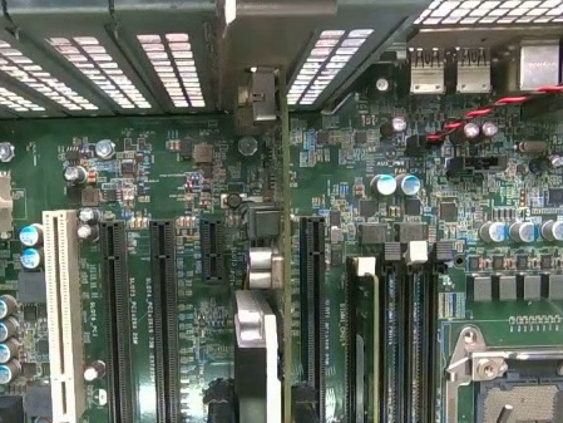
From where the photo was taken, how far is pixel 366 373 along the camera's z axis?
0.686ft

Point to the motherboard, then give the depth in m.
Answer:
[172, 182], 0.202 m

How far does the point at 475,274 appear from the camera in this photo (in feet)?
0.706

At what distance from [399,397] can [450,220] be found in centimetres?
7.8

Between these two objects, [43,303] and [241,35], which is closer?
[241,35]

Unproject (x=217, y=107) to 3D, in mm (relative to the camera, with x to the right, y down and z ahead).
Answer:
(-25, -40, 192)

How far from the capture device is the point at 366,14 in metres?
0.104

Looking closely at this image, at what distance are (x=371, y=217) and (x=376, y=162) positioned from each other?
0.075ft

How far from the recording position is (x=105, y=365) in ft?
0.645

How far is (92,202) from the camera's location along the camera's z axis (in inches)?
7.79

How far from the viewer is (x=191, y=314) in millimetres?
203

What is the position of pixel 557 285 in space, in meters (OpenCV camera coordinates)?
(0.113, 0.031, 0.212)

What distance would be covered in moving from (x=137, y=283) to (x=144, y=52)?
0.109m

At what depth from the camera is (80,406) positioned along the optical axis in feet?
0.627

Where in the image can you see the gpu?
(258, 344)

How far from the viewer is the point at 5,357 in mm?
188

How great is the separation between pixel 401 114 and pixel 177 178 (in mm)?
96

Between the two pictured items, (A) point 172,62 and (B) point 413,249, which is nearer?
(A) point 172,62

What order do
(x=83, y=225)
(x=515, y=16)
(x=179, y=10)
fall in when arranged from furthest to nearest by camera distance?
(x=83, y=225) → (x=515, y=16) → (x=179, y=10)
